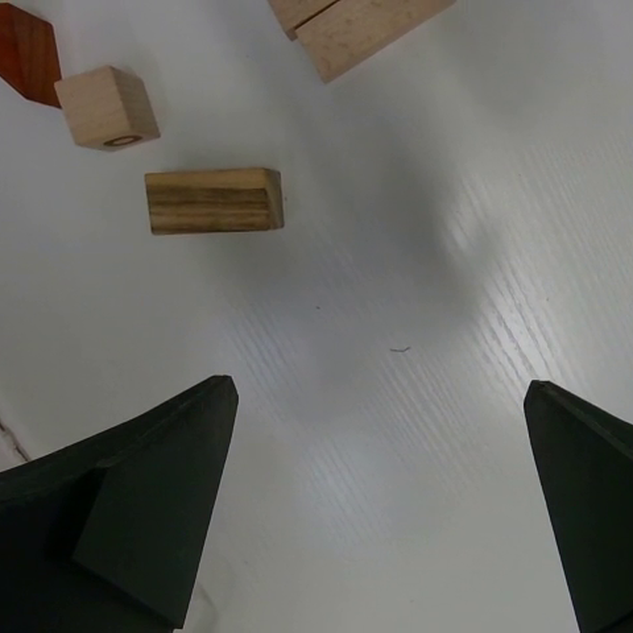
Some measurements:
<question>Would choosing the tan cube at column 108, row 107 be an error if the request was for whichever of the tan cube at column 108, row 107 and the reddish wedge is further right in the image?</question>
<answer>no</answer>
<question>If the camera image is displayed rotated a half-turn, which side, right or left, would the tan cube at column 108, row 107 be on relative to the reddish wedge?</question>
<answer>left</answer>
